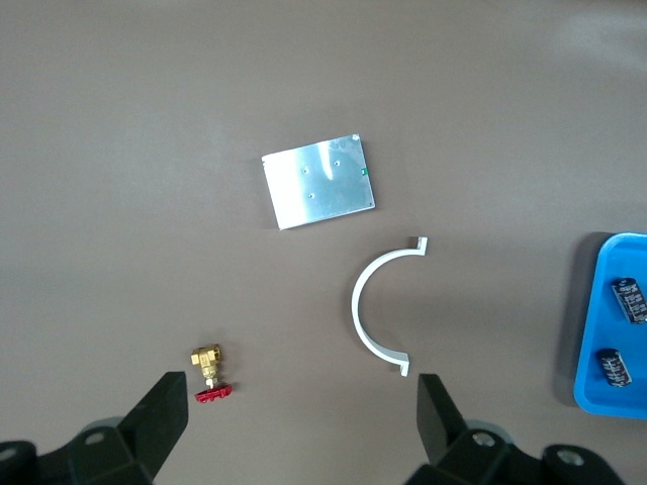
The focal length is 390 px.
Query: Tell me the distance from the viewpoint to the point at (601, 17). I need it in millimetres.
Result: approx. 531 millimeters
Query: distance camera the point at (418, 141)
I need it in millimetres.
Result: approx. 546 millimeters
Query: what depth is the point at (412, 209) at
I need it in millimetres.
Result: approx. 556 millimeters
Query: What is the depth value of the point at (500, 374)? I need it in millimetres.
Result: approx. 581 millimeters
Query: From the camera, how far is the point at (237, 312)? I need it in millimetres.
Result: approx. 569 millimeters
